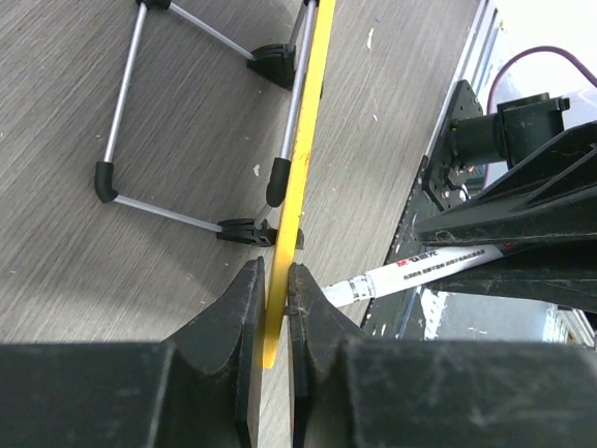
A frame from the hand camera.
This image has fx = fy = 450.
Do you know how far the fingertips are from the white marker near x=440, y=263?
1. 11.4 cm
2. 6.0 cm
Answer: 2.
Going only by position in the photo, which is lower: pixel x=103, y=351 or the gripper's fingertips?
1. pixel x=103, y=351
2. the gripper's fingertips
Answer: 1.
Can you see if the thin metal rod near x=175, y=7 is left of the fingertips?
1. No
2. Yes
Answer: 2.
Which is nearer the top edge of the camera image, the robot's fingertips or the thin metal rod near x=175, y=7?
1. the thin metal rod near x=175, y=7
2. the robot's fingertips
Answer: 1.
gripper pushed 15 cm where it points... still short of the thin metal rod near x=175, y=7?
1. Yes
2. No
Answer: 1.
